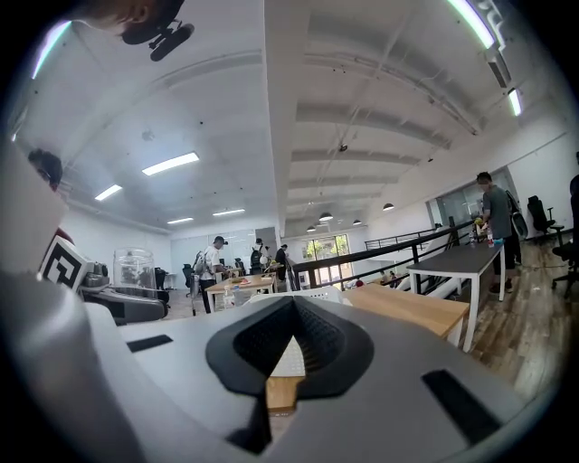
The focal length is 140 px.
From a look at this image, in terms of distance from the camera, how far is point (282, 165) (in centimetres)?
150.8

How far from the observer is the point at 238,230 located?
17.737 ft

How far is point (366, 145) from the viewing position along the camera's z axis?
3210mm

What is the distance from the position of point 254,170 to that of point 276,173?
249.2 centimetres

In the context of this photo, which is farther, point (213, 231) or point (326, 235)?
point (326, 235)

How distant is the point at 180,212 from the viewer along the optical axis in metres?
4.963

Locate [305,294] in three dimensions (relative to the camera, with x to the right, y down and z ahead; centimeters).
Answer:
(4.7, 26.4, 52.9)

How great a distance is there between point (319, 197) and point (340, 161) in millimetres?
2127

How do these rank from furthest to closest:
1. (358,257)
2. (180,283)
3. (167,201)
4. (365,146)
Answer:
(180,283) > (167,201) > (365,146) > (358,257)

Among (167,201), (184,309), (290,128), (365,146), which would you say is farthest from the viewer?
(167,201)

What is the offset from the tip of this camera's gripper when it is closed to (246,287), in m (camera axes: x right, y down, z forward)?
(-0.622, 0.709, 1.588)

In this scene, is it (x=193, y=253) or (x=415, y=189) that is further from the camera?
(x=193, y=253)

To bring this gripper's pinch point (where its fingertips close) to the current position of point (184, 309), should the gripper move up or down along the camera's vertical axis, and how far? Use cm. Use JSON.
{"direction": "down", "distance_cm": 197.6}

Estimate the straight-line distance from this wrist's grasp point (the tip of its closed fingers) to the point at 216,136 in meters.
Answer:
3.363

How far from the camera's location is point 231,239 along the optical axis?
208.48 inches

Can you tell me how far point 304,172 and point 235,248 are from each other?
12.699 feet

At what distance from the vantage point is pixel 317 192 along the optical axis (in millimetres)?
5421

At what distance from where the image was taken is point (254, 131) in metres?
2.435

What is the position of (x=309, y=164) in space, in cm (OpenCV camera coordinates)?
(47.7, -196.0, 382.5)

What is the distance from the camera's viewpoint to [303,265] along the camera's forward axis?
4.021ft

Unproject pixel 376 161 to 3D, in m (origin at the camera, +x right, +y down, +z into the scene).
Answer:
(2.625, -2.173, 3.686)

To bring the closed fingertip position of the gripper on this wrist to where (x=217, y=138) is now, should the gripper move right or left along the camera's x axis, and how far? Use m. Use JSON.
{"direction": "left", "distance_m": 1.606}

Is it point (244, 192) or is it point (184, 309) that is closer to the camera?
point (184, 309)

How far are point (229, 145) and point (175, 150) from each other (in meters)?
1.252

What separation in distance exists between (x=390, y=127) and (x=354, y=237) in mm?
5023

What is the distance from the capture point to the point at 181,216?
16.256 feet

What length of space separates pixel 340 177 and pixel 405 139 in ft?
8.362
